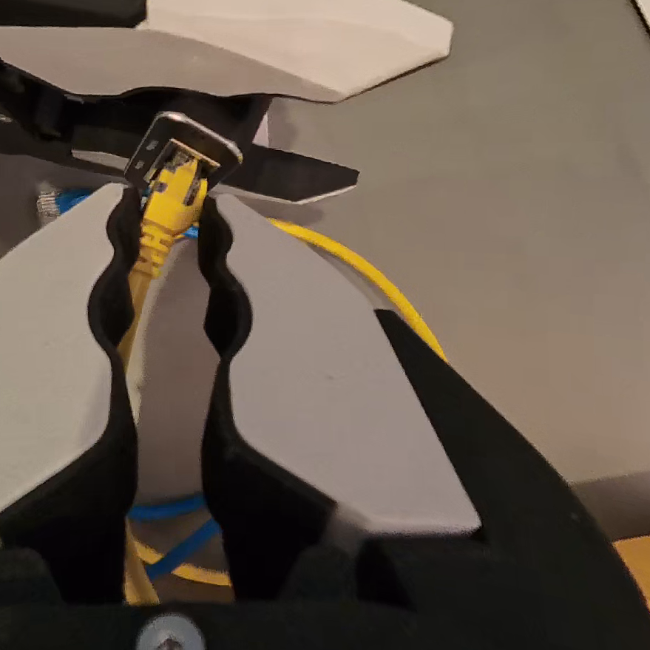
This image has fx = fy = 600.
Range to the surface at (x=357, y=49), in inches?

4.2

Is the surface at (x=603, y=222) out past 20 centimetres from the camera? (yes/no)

Yes.

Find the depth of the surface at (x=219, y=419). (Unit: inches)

3.1

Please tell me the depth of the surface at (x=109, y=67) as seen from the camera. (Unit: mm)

111

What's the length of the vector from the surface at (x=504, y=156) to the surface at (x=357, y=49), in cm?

25.8

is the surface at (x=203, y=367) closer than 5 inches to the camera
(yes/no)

No.

